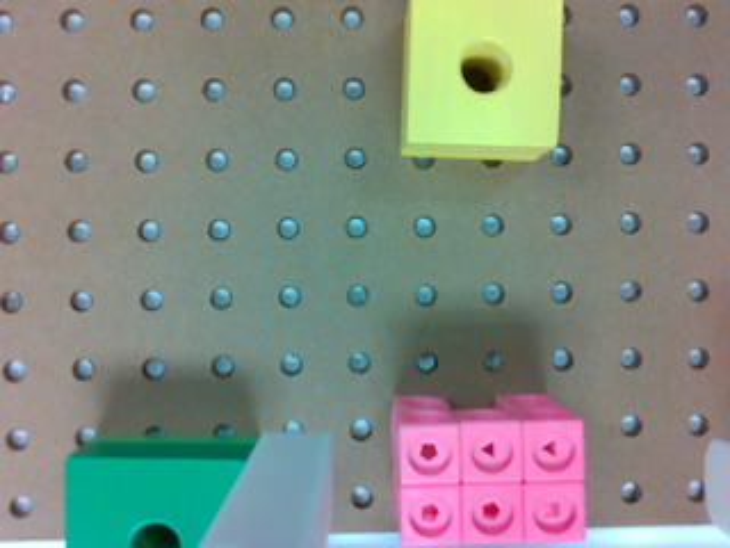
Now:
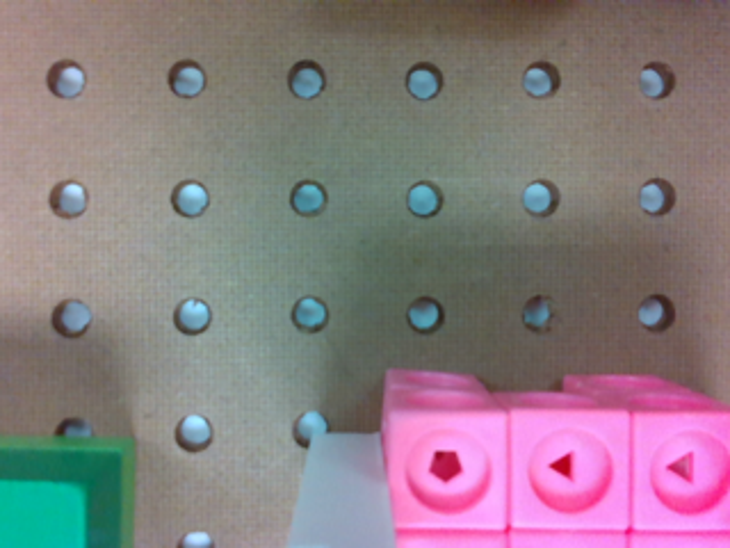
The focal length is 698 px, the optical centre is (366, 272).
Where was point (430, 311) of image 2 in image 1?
[429, 360]
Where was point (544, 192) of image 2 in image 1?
[496, 289]
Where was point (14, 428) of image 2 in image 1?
[190, 430]
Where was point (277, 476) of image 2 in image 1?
[341, 457]
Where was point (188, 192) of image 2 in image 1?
[287, 292]
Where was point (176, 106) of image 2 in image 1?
[282, 244]
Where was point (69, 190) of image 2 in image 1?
[220, 292]
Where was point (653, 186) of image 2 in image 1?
[560, 284]
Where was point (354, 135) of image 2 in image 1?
[384, 259]
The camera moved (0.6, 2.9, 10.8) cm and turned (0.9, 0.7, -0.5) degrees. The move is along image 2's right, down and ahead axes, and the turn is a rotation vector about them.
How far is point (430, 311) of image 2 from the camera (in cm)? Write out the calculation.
Match in image 1: (429, 360)
Lens distortion: small
Corrected for the turn = (429, 360) rotated by (-0.9, -0.7, 0.5) degrees = (420, 372)
Parallax in y = 372 − 311 = 61 px
Pixels from centre = 372 − 272 = 100 px
Depth = (focal length × move down − pixels from centre × move ahead) ÷ parallax = (698 × 2.9 − 100 × 10.8) ÷ 61 = (2024.2 − 1080) ÷ 61 = 944.2 ÷ 61 = 15.5 cm
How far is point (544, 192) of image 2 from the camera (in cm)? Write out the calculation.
Match in image 1: (496, 289)
Lens distortion: small
Corrected for the turn = (496, 289) rotated by (-0.9, -0.7, 0.5) degrees = (487, 301)
Parallax in y = 301 − 192 = 109 px
Pixels from centre = 301 − 272 = 29 px
Depth = (focal length × move down − pixels from centre × move ahead) ÷ parallax = (698 × 2.9 − 29 × 10.8) ÷ 109 = (2024.2 − 313.2) ÷ 109 = 1711 ÷ 109 = 15.7 cm
